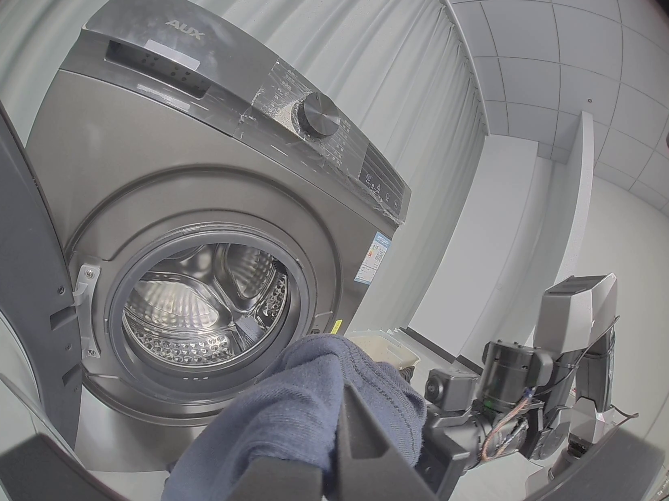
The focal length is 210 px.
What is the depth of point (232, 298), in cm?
59.6
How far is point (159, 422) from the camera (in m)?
0.259
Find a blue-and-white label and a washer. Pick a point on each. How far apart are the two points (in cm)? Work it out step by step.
Blue-and-white label: pixel (379, 246), depth ≈ 44.3 cm
Washer: pixel (225, 214), depth ≈ 23.8 cm
Difference in the image plane ≈ 24.0 cm
Depth difference = 44.3 − 23.8 = 20.5 cm
Straight-line distance = √(difference in the image plane² + depth difference²) = √(24.0² + 20.5²) = 31.6 cm
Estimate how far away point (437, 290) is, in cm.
227.7
